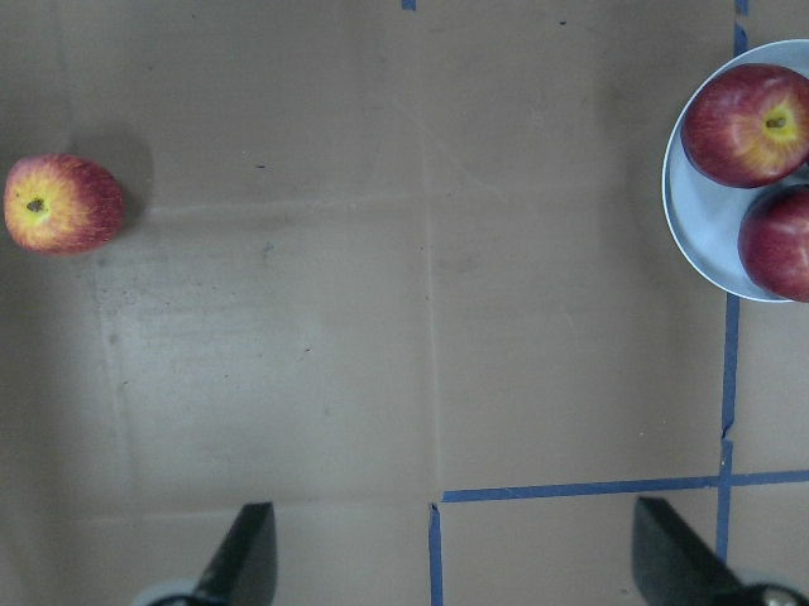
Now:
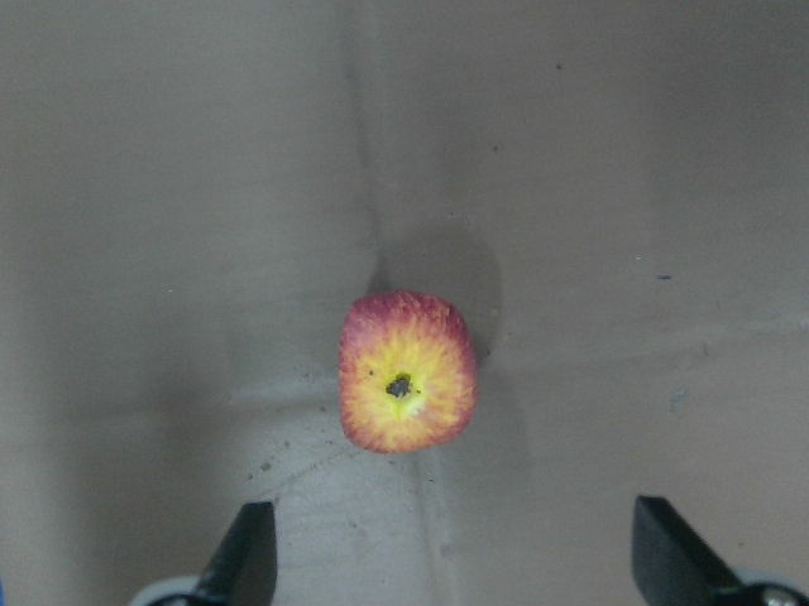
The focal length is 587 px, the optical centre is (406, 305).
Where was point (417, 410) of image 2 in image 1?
[45, 221]
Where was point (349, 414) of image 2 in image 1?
[7, 221]
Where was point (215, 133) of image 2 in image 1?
out of view
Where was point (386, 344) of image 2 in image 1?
[27, 178]
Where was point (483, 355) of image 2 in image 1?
[140, 209]
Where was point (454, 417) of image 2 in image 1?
[69, 228]
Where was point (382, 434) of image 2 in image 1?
[24, 234]
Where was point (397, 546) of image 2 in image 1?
[81, 333]
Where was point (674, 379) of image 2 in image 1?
[266, 236]
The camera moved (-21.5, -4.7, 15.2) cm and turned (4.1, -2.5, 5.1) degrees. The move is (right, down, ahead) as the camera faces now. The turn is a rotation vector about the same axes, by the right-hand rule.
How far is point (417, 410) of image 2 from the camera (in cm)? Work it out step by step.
Same point in image 1: (45, 221)
Lens distortion: small
Corrected for the turn = (45, 221) rotated by (-4.1, 2.5, -5.1) degrees = (77, 295)
Parallax in x = 77 - 417 = -340 px
Pixels from centre = 77 - 406 = -329 px
Depth = (focal length · move right - pixels from centre · move ahead) / parallax = (587 · (-21.5) - (-329) · 15.2) / (-340) = (-12620.5 - (-5000.8)) / (-340) = -7619.7 / (-340) = 22.4 cm
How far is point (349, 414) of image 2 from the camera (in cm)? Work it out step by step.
Same point in image 1: (7, 221)
Lens distortion: small
Corrected for the turn = (7, 221) rotated by (-4.1, 2.5, -5.1) degrees = (42, 299)
Parallax in x = 42 - 349 = -307 px
Pixels from centre = 42 - 406 = -364 px
Depth = (focal length · move right - pixels from centre · move ahead) / parallax = (587 · (-21.5) - (-364) · 15.2) / (-307) = (-12620.5 - (-5532.8)) / (-307) = -7087.7 / (-307) = 23.1 cm
